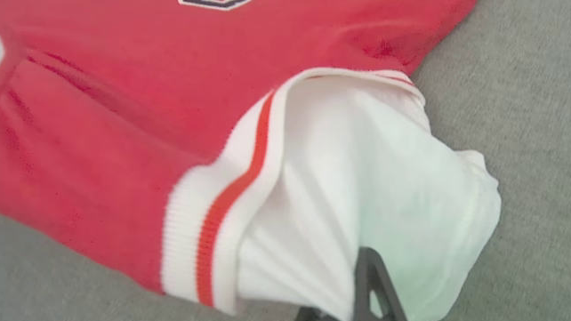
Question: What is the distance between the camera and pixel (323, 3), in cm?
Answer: Around 24.5 centimeters

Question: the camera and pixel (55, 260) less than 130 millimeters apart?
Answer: Nope

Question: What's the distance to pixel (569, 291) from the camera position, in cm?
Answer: Around 16.5 centimeters

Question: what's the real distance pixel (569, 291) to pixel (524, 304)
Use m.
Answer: Around 0.020 meters

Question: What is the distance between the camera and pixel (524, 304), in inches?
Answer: Around 6.6 inches

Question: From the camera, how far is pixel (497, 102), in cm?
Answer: Around 22.2 centimeters

